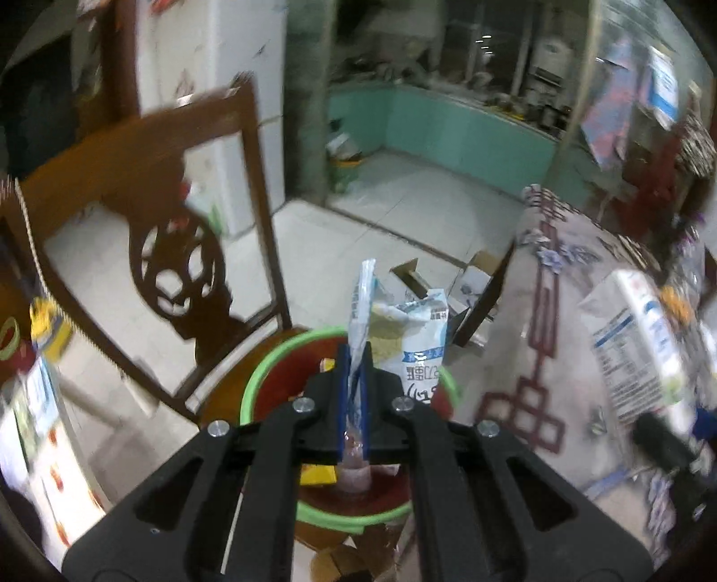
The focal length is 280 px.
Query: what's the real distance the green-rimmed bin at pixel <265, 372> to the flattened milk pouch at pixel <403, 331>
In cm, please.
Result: ~20.8cm.
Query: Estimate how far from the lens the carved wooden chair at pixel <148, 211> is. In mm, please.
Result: ~292mm.
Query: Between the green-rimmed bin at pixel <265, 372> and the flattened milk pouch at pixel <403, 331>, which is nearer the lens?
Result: The flattened milk pouch.
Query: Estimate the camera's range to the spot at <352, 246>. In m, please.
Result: ~1.519m.
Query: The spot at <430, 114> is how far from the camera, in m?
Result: ~2.227m.
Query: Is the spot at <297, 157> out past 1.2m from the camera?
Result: Yes.
